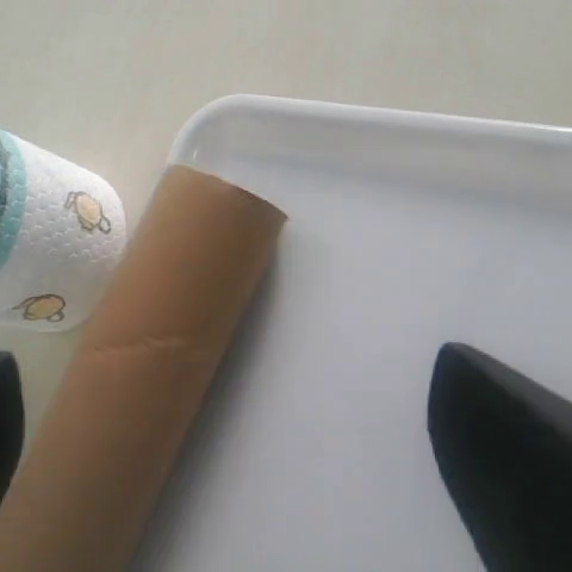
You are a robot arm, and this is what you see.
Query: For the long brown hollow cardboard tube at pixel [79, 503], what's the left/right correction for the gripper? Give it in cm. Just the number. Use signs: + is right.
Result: -5.1
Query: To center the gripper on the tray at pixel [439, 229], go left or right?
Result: right
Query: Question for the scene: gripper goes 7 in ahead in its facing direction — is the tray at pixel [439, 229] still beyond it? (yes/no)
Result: no
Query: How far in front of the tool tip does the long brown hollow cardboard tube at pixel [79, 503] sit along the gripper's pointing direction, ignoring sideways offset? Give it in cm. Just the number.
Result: 5.7
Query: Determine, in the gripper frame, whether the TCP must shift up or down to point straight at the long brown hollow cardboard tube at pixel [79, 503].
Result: down
